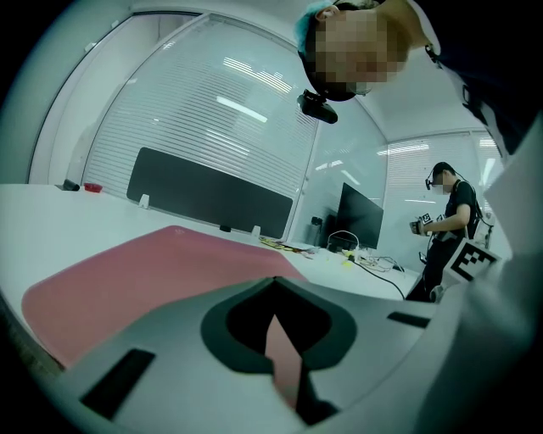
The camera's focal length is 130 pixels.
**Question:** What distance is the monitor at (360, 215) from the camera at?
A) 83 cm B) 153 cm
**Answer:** A

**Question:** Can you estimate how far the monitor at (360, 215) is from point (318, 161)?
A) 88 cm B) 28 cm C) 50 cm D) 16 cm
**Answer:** C

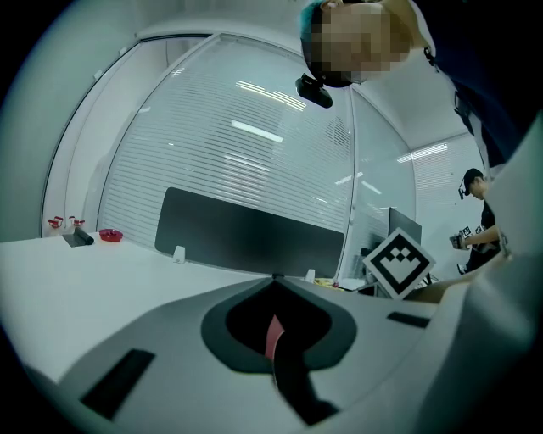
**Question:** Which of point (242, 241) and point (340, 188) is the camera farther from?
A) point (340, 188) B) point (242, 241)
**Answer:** A

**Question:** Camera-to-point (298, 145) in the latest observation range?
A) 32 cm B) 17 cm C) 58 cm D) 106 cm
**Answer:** C

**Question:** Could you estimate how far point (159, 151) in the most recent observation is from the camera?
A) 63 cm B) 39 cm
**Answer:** B

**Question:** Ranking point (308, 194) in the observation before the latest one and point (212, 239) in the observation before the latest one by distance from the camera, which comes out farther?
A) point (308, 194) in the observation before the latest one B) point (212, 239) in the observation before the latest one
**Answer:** A

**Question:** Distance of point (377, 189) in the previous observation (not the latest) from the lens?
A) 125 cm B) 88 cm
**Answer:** A

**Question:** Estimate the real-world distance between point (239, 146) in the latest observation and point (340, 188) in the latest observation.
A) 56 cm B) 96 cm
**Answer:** A

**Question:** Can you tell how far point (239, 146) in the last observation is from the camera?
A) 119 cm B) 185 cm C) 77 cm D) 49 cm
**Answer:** D

